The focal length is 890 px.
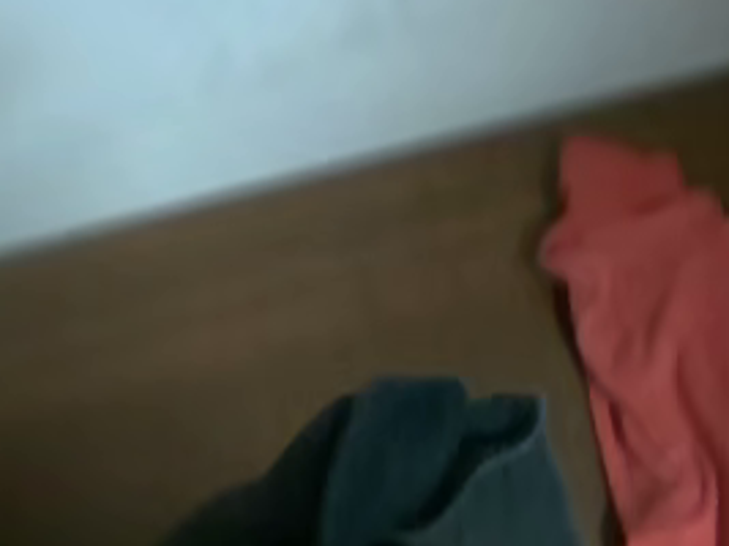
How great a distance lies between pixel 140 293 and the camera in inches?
27.10

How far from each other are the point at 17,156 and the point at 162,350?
178 millimetres

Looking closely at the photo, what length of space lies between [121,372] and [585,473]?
0.33 metres

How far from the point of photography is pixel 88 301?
688mm

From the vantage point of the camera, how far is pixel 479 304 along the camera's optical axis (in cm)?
65.4

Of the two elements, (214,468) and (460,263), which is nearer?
(214,468)

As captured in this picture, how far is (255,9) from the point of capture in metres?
0.58

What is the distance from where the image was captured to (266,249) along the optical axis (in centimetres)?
69.8

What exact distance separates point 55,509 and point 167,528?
82mm

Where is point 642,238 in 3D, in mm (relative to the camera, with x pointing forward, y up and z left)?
(640, 25, -197)

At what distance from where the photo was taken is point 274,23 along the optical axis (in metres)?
0.59

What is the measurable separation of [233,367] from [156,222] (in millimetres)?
154

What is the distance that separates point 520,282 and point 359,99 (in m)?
0.18

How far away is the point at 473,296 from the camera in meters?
0.66

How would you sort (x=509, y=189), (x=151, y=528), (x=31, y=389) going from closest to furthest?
1. (x=151, y=528)
2. (x=31, y=389)
3. (x=509, y=189)

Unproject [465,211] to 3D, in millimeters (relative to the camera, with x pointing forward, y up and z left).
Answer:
(699, 49, -78)

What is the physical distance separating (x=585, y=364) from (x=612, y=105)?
25.0 cm

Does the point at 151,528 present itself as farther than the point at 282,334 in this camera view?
No

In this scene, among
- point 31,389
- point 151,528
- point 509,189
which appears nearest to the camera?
point 151,528

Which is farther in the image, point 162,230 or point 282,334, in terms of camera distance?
point 162,230

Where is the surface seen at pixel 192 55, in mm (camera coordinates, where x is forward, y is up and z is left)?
(596, 149, 118)

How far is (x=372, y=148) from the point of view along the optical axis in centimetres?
72.7

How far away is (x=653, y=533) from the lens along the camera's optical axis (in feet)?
1.78
